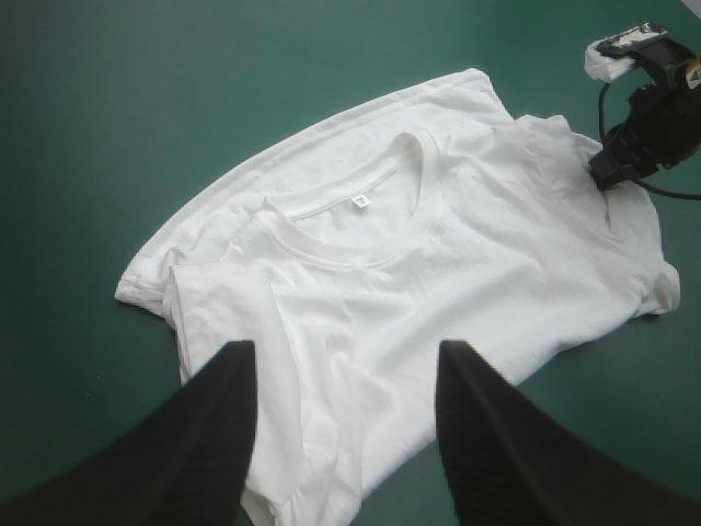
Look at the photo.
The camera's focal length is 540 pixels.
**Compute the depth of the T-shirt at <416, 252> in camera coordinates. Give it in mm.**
496

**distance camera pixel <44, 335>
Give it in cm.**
42.2

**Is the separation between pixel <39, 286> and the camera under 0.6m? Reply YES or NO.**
YES

